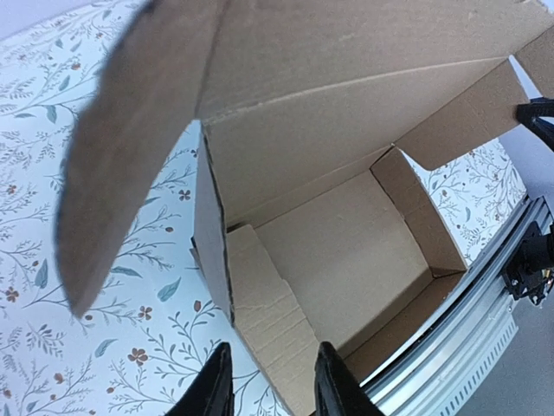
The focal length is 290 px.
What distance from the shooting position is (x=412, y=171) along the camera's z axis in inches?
12.62

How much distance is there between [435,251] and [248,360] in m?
0.26

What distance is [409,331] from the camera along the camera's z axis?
0.27 meters

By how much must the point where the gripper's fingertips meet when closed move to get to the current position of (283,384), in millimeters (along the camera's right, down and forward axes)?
(7, 98, 122)

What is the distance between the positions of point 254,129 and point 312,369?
0.22m

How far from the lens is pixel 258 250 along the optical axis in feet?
0.85

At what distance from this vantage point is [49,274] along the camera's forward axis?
0.811 feet

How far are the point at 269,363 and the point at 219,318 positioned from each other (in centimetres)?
8.1

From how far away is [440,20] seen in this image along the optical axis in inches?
3.02

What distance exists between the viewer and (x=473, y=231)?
0.40m

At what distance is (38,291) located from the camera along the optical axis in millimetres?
237

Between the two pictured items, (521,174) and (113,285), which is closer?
(113,285)

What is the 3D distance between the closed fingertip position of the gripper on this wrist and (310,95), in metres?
0.09

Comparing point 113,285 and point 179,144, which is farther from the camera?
point 179,144

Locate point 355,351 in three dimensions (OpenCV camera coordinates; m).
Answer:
(0.092, 0.167, 0.297)

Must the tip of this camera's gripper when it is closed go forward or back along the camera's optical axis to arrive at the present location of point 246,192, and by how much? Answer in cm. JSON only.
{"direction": "forward", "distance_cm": 8.7}

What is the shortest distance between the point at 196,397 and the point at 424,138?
31.3 centimetres

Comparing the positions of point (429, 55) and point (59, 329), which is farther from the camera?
point (59, 329)

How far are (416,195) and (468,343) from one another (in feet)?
0.78

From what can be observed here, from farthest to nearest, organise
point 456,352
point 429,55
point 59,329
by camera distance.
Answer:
point 456,352 > point 59,329 > point 429,55

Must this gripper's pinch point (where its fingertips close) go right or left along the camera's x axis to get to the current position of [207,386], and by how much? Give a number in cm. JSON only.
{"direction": "left", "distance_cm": 1.8}

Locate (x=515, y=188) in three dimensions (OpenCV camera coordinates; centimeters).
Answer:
(51.0, -3.2, 48.0)

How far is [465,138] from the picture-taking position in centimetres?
25.1

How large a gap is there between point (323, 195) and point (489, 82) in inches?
8.87

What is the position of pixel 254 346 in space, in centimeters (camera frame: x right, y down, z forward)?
(-1.6, 11.6, 22.1)

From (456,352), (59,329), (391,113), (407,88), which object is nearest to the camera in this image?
(407,88)

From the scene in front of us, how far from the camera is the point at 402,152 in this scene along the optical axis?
322 millimetres
